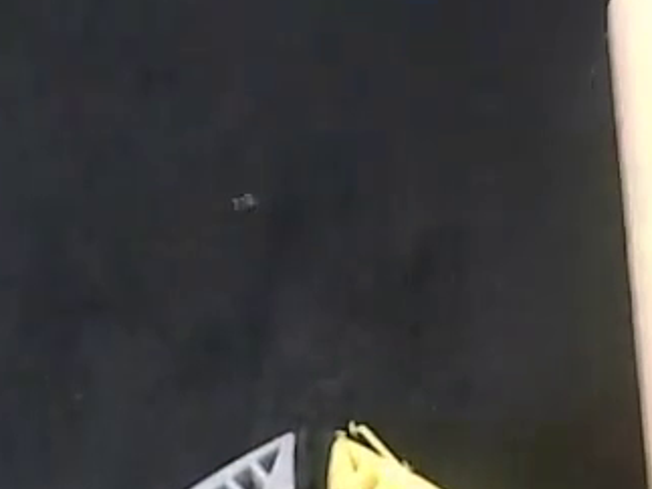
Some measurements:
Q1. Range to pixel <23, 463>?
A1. 0.164 m

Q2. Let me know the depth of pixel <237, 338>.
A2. 0.171 m

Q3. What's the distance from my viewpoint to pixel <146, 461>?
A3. 0.163 m

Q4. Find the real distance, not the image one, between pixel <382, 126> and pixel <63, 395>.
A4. 0.081 m

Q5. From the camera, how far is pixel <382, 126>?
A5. 0.187 m

